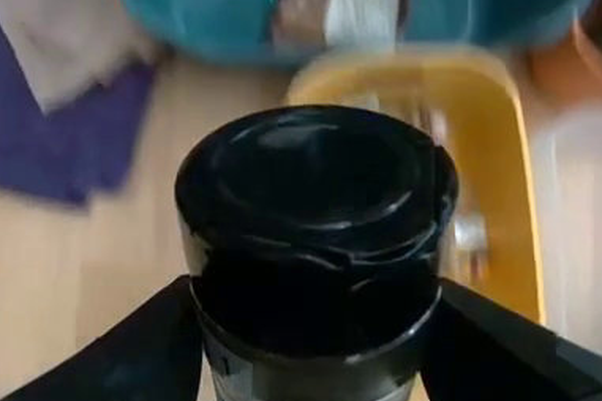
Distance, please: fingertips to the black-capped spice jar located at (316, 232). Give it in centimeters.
Approximately 4 centimeters
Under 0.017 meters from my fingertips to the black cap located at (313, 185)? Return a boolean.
False
